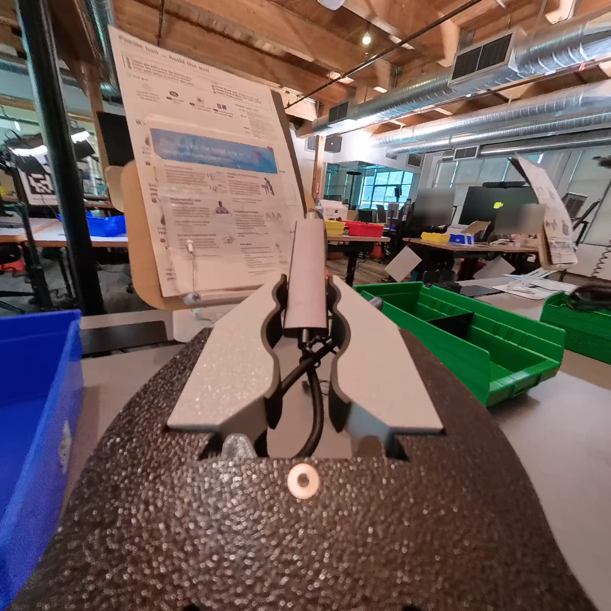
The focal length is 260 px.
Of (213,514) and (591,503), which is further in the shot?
(591,503)

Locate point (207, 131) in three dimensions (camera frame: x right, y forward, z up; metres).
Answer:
(-0.171, 0.446, 0.302)

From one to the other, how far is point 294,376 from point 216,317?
18.75 inches

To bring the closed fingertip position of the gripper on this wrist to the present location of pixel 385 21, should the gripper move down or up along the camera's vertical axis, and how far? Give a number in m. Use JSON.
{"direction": "up", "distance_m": 3.306}

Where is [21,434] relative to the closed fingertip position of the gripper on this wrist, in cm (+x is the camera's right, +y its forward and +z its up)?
(-29.1, 11.0, -14.7)

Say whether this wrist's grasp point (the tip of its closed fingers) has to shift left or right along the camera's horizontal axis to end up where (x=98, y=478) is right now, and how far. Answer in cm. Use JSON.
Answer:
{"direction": "left", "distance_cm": 4.3}

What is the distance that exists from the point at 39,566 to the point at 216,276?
0.390m

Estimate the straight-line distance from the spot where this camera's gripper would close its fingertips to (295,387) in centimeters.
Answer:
26.2

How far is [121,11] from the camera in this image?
3535 mm

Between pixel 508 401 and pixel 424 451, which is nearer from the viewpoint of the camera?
pixel 424 451

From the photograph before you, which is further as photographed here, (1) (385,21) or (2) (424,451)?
(1) (385,21)

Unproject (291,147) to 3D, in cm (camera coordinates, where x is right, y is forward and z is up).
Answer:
(-2.9, 54.4, 33.5)

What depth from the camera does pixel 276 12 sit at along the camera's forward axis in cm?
343.9

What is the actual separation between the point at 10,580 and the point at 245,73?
20.387ft

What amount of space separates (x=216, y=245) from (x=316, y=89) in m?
5.666

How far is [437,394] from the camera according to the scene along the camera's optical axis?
0.072 metres

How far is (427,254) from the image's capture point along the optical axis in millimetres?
3360

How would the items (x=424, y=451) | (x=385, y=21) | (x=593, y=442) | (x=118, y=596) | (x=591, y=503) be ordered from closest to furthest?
(x=118, y=596)
(x=424, y=451)
(x=591, y=503)
(x=593, y=442)
(x=385, y=21)

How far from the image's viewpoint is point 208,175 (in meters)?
0.435

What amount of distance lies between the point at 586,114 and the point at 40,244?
23.937 feet

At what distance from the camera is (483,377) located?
0.328 m

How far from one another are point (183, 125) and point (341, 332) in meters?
0.499

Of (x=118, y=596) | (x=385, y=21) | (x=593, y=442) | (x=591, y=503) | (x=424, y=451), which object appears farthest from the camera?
(x=385, y=21)

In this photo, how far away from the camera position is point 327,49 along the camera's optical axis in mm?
3908

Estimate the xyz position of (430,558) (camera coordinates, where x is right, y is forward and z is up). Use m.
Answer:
(0.020, 0.041, -0.040)

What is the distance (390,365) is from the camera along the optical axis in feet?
0.265

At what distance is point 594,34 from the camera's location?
89.96 inches
